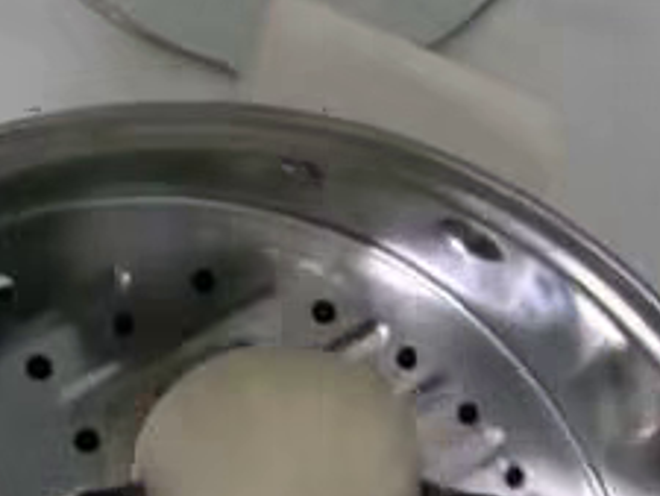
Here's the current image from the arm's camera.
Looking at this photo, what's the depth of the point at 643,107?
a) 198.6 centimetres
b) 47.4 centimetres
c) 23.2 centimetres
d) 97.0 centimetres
b
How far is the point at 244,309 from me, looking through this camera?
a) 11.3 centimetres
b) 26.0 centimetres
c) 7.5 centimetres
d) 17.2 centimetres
b
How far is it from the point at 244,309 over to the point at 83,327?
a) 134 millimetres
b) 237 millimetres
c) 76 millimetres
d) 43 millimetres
d
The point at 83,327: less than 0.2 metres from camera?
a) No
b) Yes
a
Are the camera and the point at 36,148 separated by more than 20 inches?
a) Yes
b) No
b
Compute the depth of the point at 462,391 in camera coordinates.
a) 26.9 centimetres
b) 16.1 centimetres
a
